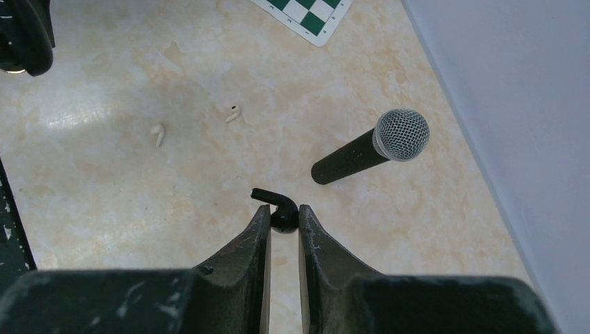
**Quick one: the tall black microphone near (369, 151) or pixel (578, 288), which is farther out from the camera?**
Pixel (578, 288) is the more distant one.

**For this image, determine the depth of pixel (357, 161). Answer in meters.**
It's 0.348m away.

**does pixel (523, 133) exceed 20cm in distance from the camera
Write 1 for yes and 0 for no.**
1

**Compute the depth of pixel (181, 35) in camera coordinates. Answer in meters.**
Around 0.468m.

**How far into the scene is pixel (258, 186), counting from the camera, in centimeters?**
I'd say 45.5cm.

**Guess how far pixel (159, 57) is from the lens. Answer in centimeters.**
Its depth is about 45.2cm.

